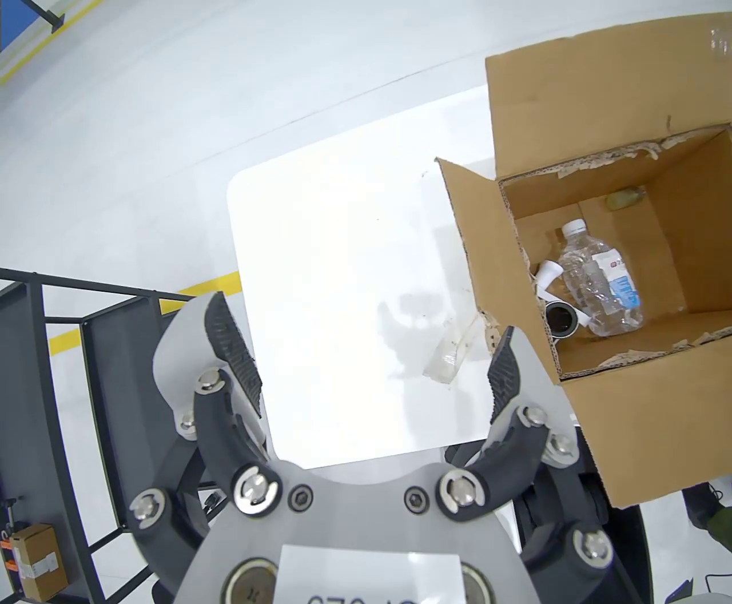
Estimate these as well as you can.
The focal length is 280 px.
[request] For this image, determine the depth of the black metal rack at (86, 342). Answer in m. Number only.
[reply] 0.955
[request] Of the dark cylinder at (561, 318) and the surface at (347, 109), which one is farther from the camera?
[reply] surface at (347, 109)
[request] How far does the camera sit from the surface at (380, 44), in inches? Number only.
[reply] 47.5
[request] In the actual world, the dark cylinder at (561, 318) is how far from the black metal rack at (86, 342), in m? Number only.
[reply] 1.411
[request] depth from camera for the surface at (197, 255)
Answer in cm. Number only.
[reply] 127.6
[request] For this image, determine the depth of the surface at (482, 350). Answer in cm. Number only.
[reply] 44.3
